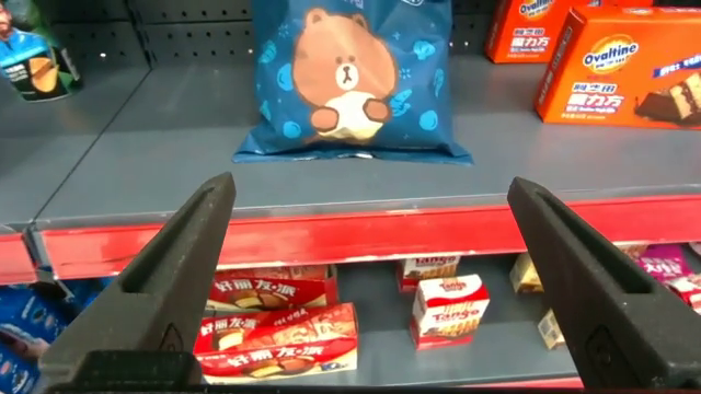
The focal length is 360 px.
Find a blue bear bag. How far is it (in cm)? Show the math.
Pixel: (354, 92)
Opposite edges: (255, 80), (447, 82)
Span in pixels = sqrt((447 - 255)^2 + (82 - 80)^2) = 192 px
Actual span: about 15.4 cm
Depth = focal length * actual span / span in pixels = 360 * 15.4 / 192 = 28.9 cm
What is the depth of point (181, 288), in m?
0.083
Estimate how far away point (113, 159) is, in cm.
32.4
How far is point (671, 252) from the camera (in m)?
0.677
